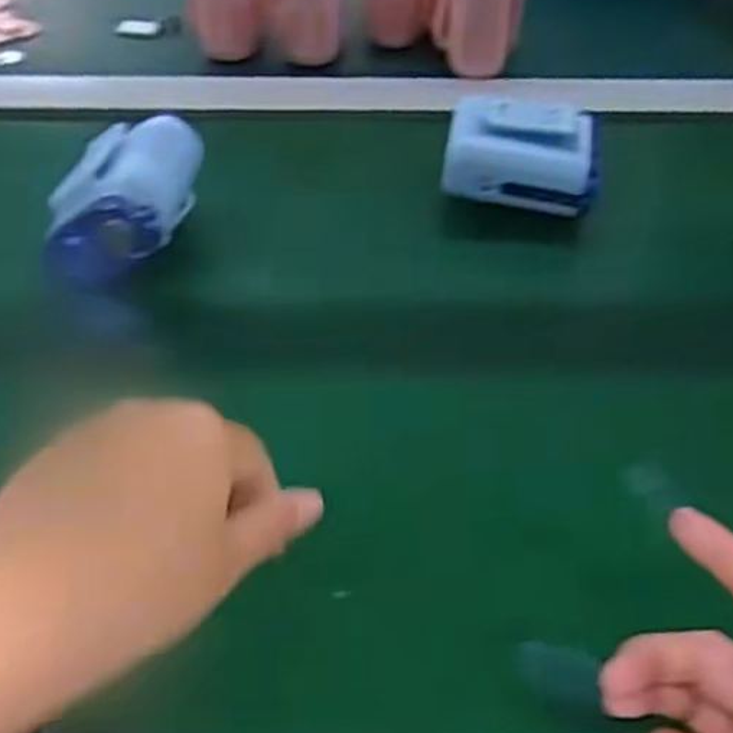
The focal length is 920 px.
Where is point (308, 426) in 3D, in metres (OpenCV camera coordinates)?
(-0.037, 0.038, 0.587)

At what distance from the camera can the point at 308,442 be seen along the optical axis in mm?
587

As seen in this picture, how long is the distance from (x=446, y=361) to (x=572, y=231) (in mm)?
113

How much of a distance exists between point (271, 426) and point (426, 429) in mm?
98

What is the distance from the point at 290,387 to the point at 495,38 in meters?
0.276

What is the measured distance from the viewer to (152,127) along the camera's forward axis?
491mm

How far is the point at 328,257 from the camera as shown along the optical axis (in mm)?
605

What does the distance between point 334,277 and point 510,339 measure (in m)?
0.121

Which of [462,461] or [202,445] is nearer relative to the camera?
[202,445]

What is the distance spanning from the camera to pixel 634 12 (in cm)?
87.8

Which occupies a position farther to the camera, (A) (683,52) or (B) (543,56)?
(B) (543,56)

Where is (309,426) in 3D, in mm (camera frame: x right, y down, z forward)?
(-36, 38, 588)

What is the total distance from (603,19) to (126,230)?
25.01 inches

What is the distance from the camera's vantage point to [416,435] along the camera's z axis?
0.580 m

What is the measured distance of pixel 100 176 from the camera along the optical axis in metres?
0.462

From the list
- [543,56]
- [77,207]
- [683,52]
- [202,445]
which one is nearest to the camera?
[202,445]

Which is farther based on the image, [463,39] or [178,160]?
[463,39]

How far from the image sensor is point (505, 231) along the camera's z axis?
1.798 ft

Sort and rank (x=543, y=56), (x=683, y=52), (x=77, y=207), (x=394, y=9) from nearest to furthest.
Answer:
(x=77, y=207)
(x=394, y=9)
(x=683, y=52)
(x=543, y=56)

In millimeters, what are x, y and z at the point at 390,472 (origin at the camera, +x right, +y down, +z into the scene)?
(15, 67, 582)

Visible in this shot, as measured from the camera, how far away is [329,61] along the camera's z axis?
65.6 cm

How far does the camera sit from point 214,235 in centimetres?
60.7

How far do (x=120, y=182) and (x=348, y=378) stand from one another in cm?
19.7
